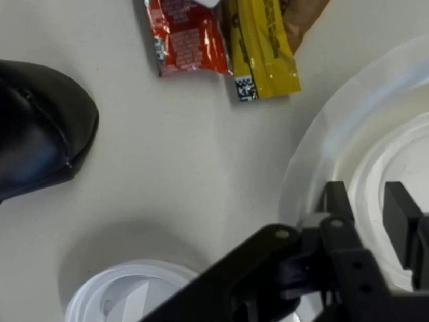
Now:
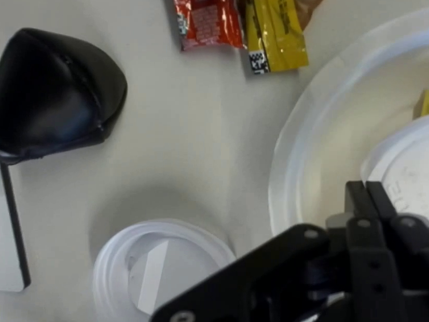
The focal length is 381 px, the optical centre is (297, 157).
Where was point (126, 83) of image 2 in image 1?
[97, 113]
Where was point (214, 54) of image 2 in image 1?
[196, 80]
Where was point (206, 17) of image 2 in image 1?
[187, 41]
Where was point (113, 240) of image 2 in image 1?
[86, 286]
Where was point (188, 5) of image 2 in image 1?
[165, 28]
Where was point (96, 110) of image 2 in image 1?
[63, 147]
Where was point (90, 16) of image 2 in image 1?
[54, 40]
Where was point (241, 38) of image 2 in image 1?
[226, 63]
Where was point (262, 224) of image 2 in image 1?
hidden
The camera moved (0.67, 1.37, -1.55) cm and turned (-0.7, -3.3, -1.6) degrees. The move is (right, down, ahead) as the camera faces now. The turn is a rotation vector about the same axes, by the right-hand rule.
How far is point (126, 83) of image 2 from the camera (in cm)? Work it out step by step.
Match in image 1: (97, 113)
Lens distortion: small
Without the rotation = (97, 113) rotated by (0.7, 3.3, 1.6) degrees = (125, 104)
Disparity in y = 104 − 83 = 21 px
Pixels from centre = 104 − 157 = -53 px
Depth = (focal length × move down − pixels from centre × move ahead) / disparity = (381 × 1.37 − (-53) × (-1.55)) / 21 = (521.97 − 82.15) / 21 = 439.82 / 21 = 20.9 cm
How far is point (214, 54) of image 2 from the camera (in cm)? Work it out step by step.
Match in image 1: (196, 80)
Lens distortion: small
Without the rotation = (196, 80) rotated by (0.7, 3.3, 1.6) degrees = (221, 74)
Disparity in y = 74 − 54 = 20 px
Pixels from centre = 74 − 157 = -83 px
Depth = (focal length × move down − pixels from centre × move ahead) / disparity = (381 × 1.37 − (-83) × (-1.55)) / 20 = (521.97 − 128.65) / 20 = 393.32 / 20 = 19.7 cm
